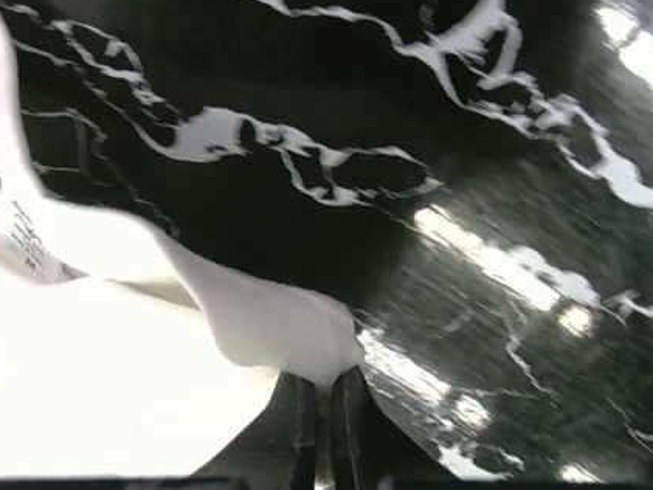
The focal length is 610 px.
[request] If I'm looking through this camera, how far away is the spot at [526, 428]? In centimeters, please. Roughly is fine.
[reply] around 20 cm
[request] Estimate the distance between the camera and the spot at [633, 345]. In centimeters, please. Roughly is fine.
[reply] around 18 cm
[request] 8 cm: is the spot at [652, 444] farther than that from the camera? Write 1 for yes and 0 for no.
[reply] 1
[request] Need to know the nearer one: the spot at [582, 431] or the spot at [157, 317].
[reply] the spot at [157, 317]
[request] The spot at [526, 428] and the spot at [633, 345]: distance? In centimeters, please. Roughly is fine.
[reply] around 5 cm
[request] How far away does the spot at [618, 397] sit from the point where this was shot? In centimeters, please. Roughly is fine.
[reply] around 19 cm
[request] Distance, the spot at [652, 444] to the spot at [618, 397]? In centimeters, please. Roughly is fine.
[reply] around 2 cm
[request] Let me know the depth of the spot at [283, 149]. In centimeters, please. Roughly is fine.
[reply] around 18 cm
